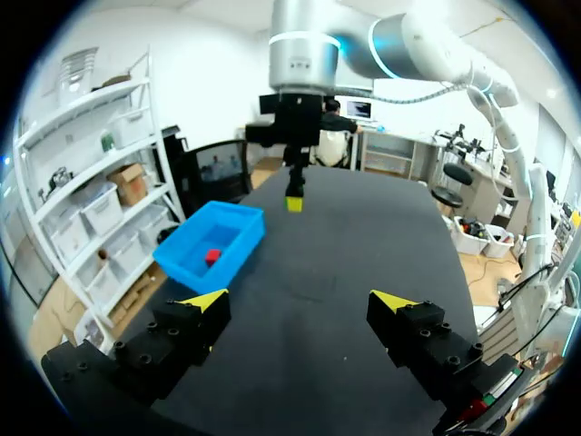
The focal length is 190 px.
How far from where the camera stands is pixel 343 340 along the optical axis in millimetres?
257

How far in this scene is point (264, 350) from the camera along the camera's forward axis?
0.244 m

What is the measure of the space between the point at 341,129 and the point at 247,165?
120.3cm

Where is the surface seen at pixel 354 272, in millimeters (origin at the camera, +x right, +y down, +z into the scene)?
(115, 104, 373)

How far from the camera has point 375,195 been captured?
65.3 centimetres

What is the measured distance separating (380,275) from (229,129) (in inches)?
106.30

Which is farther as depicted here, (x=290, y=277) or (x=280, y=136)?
(x=290, y=277)

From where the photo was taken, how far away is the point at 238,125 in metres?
2.498

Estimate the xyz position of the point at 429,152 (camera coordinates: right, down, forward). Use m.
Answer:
(2.089, -1.119, 2.383)

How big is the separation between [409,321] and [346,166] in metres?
2.350

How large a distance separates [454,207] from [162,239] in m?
2.291

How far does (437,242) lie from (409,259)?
0.135 meters

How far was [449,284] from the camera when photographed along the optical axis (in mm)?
317

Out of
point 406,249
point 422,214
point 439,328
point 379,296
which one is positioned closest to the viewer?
point 439,328

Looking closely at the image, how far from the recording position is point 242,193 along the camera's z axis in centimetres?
133.2

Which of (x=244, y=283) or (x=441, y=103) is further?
(x=441, y=103)

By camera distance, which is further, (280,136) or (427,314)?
(280,136)

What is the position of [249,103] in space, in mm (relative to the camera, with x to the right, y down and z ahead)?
(-785, -1890, 2545)

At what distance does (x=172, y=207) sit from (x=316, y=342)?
1.632 m

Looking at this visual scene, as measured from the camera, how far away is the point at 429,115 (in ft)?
7.194

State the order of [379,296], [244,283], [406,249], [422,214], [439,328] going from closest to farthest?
[439,328], [379,296], [244,283], [406,249], [422,214]

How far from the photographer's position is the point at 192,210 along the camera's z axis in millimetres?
1216

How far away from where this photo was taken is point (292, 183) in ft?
0.844
